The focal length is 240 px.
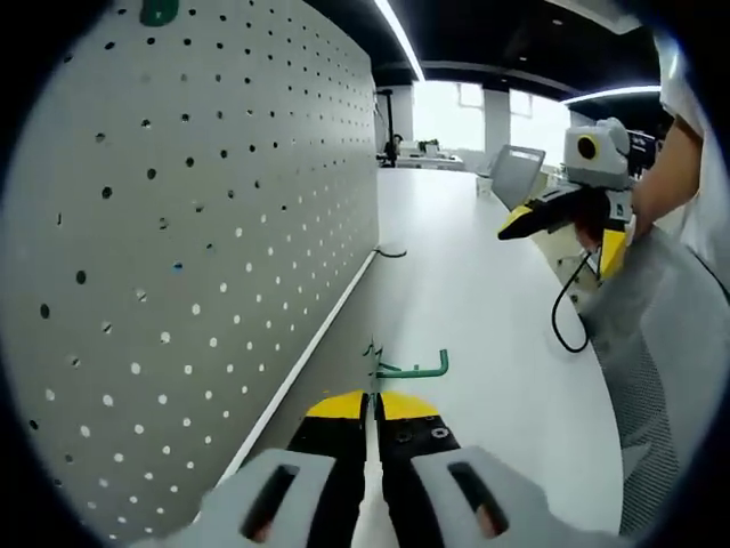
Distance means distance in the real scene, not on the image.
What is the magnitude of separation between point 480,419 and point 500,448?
34 mm

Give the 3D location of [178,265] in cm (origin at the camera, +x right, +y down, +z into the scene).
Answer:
(-9.8, -0.7, 9.7)

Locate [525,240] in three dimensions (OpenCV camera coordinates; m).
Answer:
(0.383, -0.094, 0.490)

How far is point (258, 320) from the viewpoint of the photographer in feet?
0.549

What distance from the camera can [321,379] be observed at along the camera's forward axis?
220mm

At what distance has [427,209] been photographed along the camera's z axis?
0.703 meters

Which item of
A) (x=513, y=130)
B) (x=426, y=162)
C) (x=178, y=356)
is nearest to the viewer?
(x=178, y=356)

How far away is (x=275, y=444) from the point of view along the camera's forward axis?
0.157 m

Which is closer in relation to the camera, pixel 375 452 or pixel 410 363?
pixel 375 452

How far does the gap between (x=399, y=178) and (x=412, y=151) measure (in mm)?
2664

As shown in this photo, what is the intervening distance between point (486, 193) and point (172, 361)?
3.245 ft

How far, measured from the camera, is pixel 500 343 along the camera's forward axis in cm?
24.1

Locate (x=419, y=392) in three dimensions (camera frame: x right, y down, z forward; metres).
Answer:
(0.047, 0.104, 0.202)

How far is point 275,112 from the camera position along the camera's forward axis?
0.463ft

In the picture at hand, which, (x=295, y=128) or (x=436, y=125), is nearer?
(x=295, y=128)

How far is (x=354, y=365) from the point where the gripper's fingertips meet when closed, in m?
0.117

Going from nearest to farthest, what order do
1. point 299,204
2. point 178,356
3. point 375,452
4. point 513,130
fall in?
point 178,356 < point 375,452 < point 299,204 < point 513,130

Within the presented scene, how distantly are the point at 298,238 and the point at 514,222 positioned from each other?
20.8cm

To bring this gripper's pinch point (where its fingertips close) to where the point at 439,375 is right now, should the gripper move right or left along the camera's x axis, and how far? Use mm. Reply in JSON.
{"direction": "right", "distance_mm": 73}

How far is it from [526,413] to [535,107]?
20.601 ft

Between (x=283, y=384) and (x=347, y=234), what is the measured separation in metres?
0.199

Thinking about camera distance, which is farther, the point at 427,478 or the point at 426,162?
the point at 426,162

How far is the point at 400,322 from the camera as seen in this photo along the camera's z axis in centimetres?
28.8

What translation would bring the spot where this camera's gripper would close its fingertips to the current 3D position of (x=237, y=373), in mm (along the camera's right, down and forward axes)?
(-91, 18, 22)

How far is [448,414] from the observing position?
0.177m

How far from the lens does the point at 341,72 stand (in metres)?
0.214

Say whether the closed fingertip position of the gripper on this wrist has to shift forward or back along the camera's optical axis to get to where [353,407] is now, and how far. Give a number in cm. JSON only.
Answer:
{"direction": "back", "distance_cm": 3.7}
